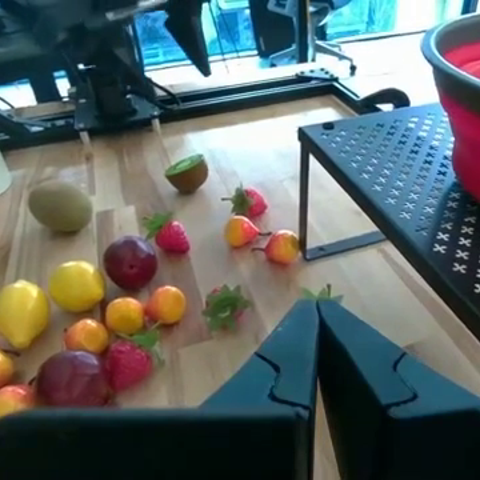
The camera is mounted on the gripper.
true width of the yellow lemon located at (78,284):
1.7 inches
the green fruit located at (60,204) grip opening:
2.5 inches
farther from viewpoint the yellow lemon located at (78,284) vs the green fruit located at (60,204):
The green fruit
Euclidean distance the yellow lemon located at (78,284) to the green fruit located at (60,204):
5.3 inches
